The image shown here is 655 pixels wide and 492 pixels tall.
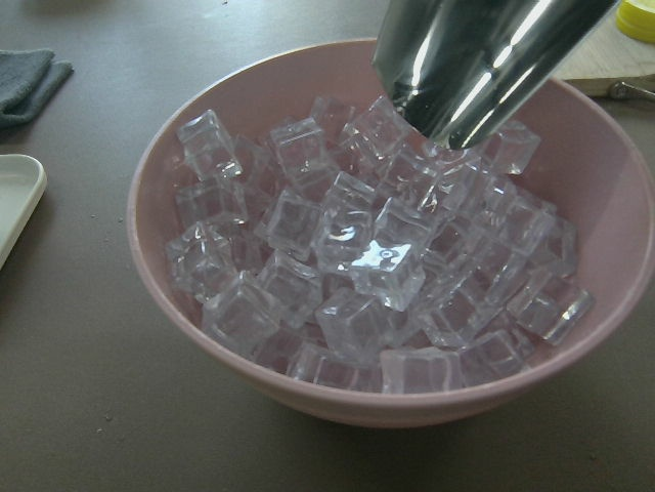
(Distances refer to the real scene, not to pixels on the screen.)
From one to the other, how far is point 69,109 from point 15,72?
0.252 ft

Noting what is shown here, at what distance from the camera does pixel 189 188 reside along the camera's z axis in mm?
216

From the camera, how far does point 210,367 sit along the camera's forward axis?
244 mm

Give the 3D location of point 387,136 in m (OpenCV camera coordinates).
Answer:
(0.031, -0.058, 0.248)

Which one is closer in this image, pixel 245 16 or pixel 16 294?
pixel 16 294

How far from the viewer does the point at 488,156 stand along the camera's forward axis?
236mm

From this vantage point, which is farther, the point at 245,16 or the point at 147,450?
the point at 245,16

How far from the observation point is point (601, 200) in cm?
19.9

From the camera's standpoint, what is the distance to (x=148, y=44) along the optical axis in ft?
1.539

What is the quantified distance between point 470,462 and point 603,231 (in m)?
0.113

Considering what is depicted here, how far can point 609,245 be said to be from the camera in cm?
18.7

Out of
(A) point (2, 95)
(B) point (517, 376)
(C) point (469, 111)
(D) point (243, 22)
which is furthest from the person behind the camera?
(D) point (243, 22)

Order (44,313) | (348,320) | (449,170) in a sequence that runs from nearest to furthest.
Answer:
1. (348,320)
2. (449,170)
3. (44,313)

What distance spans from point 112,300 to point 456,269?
19.3cm

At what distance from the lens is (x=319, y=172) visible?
24.0 centimetres

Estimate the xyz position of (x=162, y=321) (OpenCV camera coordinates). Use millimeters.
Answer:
(-92, 40, 264)

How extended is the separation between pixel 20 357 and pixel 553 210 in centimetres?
28.1

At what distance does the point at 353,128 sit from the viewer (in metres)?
0.252

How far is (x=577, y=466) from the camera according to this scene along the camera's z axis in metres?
0.204

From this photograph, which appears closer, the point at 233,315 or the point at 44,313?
the point at 233,315

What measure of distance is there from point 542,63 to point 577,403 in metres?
0.158

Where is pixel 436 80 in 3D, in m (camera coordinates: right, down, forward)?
(0.036, -0.055, 0.156)

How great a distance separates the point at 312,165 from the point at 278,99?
4.2 cm
